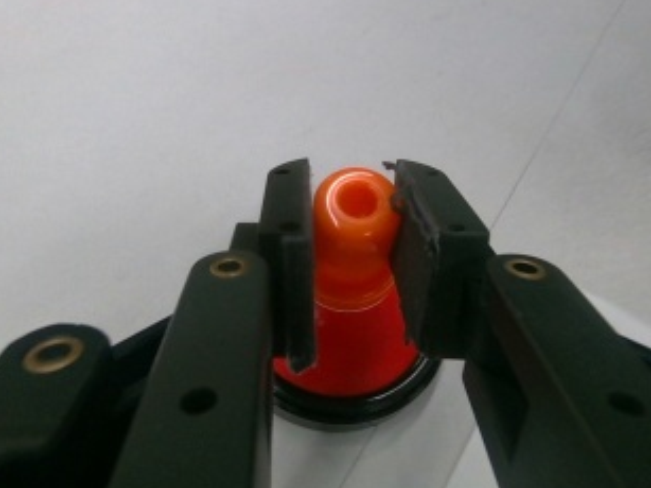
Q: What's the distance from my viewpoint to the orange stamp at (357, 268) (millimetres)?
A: 104
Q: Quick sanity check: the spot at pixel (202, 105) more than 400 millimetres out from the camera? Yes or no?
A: no
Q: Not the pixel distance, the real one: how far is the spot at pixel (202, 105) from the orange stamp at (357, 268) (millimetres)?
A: 139
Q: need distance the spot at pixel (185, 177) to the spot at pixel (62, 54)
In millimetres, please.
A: 105
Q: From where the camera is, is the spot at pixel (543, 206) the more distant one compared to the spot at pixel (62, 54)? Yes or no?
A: no
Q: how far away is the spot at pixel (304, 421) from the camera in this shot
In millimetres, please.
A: 123
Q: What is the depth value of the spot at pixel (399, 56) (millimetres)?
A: 242
